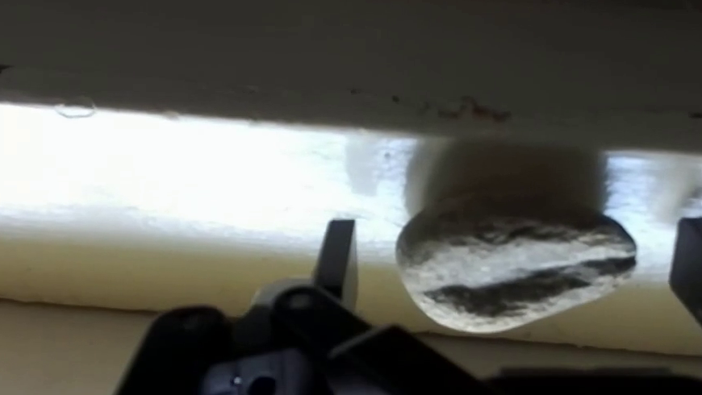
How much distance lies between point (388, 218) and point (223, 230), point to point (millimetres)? 51 millimetres
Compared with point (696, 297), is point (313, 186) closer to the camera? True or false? false
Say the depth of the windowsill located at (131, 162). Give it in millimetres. 171 millimetres
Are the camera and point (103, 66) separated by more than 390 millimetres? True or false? false
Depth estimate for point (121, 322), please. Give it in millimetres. 216 millimetres
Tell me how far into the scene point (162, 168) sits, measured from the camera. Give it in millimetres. 171 millimetres
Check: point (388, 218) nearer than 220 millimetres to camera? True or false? true
